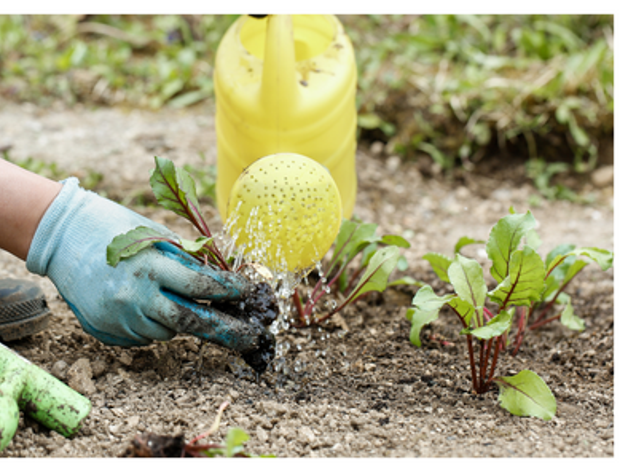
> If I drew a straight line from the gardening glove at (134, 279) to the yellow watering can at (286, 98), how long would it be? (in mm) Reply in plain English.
The distance of the gardening glove at (134, 279) from the yellow watering can at (286, 98) is about 260mm.
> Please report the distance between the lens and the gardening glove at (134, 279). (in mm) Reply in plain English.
The range from the camera to the gardening glove at (134, 279) is 796mm.
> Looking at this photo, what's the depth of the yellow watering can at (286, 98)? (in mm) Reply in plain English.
The range from the camera to the yellow watering can at (286, 98) is 943mm.
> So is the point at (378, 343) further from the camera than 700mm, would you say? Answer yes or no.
Yes.
